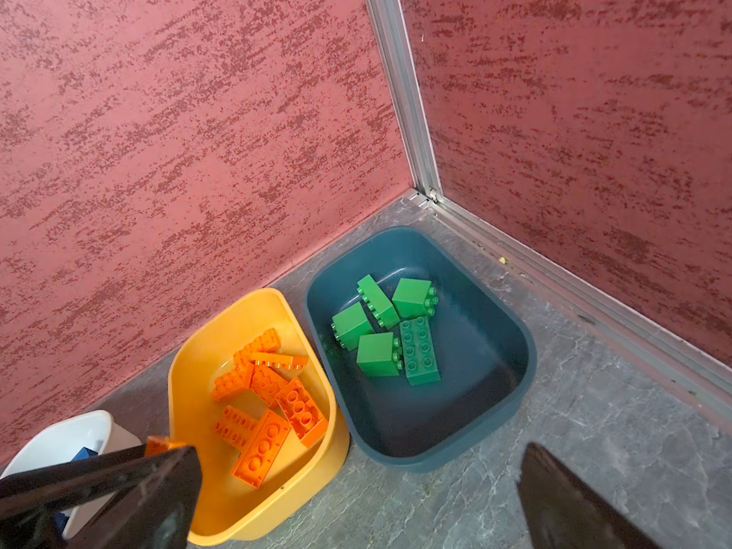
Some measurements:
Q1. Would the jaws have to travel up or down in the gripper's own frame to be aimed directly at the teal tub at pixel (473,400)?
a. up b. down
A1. b. down

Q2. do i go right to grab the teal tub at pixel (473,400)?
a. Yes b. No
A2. a. Yes

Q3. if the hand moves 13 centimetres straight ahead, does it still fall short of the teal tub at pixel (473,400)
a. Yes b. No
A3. a. Yes

